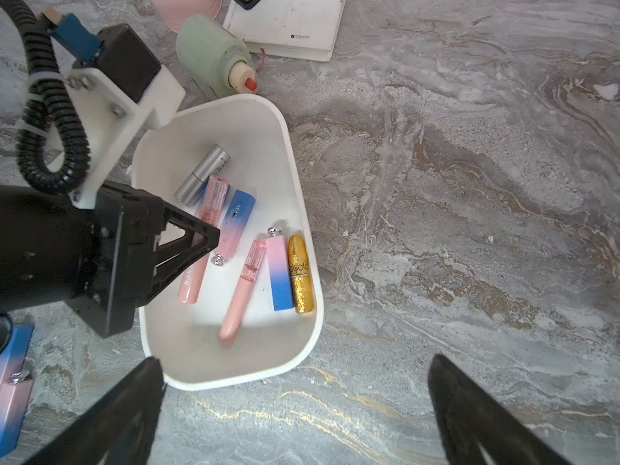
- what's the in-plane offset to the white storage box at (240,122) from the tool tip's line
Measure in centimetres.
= 6.8 to the left; 3.7 up
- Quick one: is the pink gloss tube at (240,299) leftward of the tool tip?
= yes
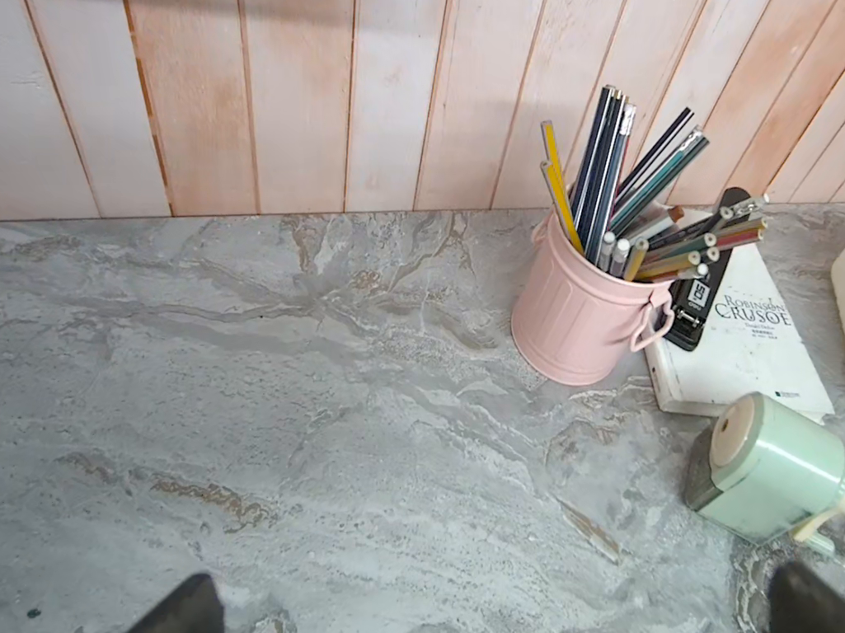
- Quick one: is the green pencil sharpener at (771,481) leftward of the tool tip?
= no
